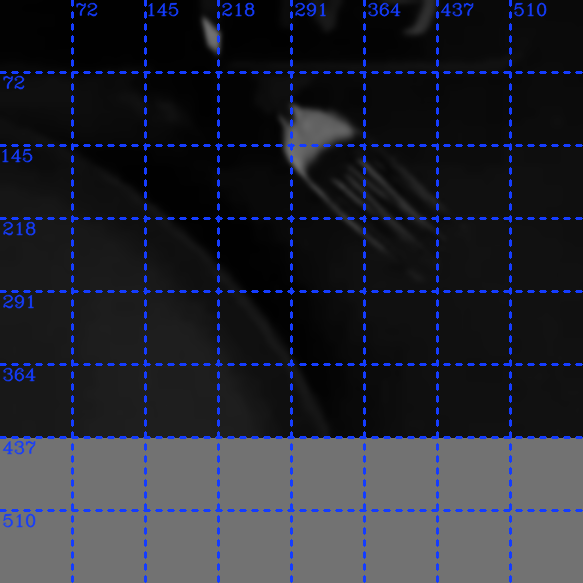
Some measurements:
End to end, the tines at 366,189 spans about 5 centimeters.
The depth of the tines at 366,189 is 12 centimeters.
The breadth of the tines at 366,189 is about 2 centimeters.
